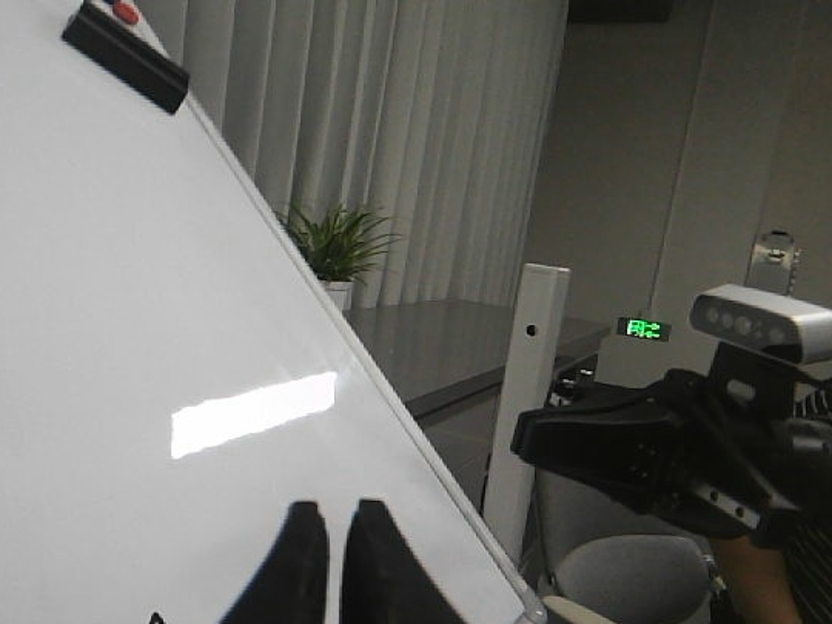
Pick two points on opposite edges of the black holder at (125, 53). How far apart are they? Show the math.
Real size ≈ 4.6 cm
Opposite edges: (116, 76), (142, 38)
Size in pixels = √((142 − 116)² + (76 − 38)²) = 46 px
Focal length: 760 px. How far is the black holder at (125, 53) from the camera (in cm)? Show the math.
Distance = focal length × real size ÷ size in pixels = 760 × 4.6 ÷ 46 = 76.0 cm
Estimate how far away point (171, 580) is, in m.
0.42
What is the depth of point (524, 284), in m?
0.68
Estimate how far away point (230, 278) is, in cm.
65.2
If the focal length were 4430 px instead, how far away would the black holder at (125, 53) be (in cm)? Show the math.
Distance = focal length × real size ÷ size in pixels = 4430 × 4.6 ÷ 46 = 443.0 cm
